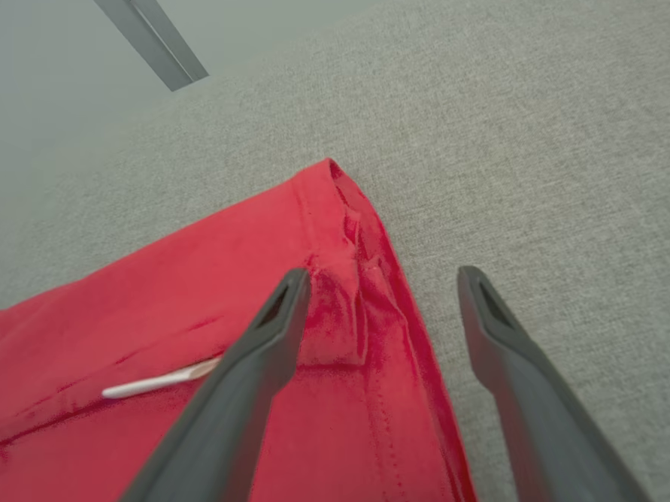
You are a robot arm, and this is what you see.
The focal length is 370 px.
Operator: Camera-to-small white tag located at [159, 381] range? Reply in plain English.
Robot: Maybe 13.6 cm.
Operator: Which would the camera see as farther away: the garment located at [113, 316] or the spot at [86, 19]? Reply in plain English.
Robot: The spot at [86, 19].
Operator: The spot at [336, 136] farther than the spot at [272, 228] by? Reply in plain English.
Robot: Approximately 4.7 cm.
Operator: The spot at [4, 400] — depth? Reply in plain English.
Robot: Close to 15.8 cm.
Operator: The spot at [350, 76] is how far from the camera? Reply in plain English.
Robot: Roughly 23.3 cm from the viewpoint.
